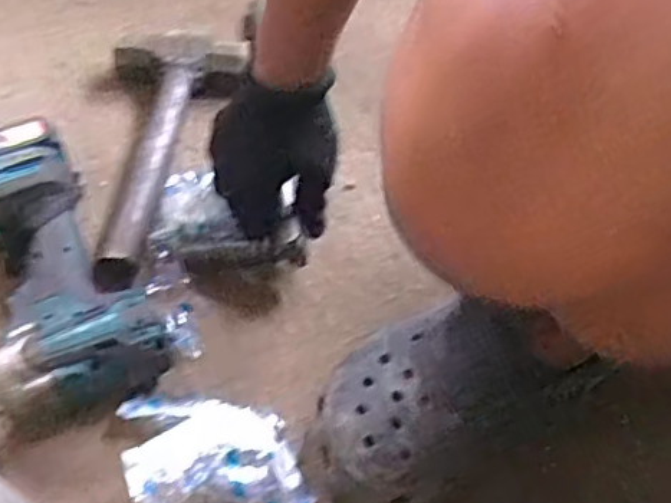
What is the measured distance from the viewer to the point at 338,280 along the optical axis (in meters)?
0.63

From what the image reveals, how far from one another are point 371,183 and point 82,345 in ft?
0.94

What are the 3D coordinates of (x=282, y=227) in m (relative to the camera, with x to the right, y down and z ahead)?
(-0.040, -0.018, 0.601)

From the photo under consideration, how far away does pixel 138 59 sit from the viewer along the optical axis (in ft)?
2.43

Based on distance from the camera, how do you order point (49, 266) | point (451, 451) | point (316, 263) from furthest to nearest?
1. point (316, 263)
2. point (49, 266)
3. point (451, 451)

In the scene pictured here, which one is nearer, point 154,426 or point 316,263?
point 154,426

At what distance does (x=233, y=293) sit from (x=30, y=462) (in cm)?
19.1

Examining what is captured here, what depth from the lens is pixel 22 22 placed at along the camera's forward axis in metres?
0.80

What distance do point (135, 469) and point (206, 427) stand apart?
6.1cm

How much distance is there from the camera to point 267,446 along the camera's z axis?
529 millimetres

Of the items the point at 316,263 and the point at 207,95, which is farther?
the point at 207,95

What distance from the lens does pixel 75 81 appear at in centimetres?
75.2

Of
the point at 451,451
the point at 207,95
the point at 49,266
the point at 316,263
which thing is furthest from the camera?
the point at 207,95

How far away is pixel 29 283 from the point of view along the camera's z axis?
0.56 m

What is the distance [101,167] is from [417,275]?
293 millimetres

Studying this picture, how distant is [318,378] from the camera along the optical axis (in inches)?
22.74

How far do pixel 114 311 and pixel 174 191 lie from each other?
15.2 cm

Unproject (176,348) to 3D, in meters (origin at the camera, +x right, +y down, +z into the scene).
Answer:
(-0.118, 0.071, 0.583)

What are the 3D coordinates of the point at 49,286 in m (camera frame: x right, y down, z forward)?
(-0.205, 0.025, 0.559)

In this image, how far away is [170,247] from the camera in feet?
2.08

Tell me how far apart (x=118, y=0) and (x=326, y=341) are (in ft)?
1.52

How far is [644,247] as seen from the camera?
0.20 m

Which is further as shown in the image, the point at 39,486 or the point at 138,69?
the point at 138,69
